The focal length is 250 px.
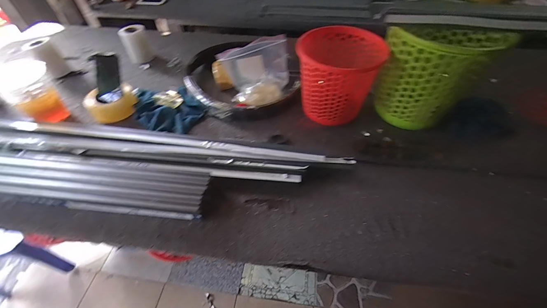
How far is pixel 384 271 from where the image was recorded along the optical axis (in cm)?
44.8

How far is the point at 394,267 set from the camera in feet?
1.482

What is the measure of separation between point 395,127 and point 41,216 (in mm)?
844

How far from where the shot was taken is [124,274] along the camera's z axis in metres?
1.390

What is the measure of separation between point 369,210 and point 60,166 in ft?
2.222

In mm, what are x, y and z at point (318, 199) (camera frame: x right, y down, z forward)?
(96, 98, 526)

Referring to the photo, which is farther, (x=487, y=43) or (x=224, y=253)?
(x=487, y=43)

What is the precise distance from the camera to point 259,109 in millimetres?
671

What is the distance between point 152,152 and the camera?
57.8 cm

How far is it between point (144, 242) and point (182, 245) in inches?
2.91

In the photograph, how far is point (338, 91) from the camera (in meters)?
0.559

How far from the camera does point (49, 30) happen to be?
102.8 cm

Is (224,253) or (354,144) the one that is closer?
(224,253)

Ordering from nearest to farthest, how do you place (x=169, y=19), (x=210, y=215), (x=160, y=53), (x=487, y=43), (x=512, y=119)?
(x=210, y=215)
(x=487, y=43)
(x=512, y=119)
(x=160, y=53)
(x=169, y=19)

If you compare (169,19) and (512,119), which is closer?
(512,119)

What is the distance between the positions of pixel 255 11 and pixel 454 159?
1.201 metres

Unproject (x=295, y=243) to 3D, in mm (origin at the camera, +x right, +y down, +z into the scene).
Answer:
(43, 175, 482)

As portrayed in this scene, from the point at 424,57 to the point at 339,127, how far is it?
0.244 meters

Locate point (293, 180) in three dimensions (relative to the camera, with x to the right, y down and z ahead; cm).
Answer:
(4.4, 5.8, 53.5)

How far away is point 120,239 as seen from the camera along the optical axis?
1.611 ft

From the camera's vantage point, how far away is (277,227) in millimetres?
503

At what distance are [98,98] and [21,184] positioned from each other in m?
0.269

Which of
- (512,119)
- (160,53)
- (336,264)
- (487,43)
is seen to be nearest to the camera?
(336,264)
